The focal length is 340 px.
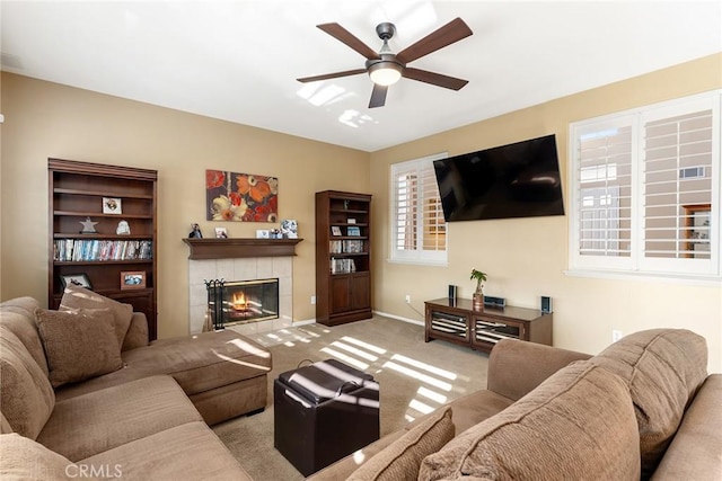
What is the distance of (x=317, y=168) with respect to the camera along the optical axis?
5293 mm

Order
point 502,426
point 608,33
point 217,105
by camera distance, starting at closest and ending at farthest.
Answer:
1. point 502,426
2. point 608,33
3. point 217,105

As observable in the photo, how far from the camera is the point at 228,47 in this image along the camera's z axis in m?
2.73

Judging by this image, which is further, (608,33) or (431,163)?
(431,163)

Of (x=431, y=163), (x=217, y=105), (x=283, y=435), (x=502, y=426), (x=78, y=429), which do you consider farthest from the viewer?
(x=431, y=163)

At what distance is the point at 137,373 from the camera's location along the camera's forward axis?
6.77ft

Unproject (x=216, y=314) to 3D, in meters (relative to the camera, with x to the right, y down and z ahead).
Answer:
(-1.82, 0.94, 4.25)

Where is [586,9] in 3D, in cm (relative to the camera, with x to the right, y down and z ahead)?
(152, -157, 229)

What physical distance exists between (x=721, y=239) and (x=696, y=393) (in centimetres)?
237

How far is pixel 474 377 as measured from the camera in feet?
10.3

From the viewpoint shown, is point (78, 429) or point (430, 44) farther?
point (430, 44)

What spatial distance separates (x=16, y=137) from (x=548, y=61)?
16.1 feet

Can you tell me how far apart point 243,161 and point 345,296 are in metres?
2.45

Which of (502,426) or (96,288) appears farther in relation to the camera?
(96,288)

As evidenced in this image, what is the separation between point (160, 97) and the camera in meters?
3.69

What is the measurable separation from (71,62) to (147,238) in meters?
1.72

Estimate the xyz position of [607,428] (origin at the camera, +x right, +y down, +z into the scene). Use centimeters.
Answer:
(51, 39, 70)

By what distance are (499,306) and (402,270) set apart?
177cm

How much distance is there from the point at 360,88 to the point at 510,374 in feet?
9.58

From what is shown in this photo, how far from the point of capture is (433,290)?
492 centimetres

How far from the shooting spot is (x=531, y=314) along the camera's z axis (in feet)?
11.7

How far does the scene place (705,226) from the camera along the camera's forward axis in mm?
2793

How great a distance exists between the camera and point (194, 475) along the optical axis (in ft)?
3.88
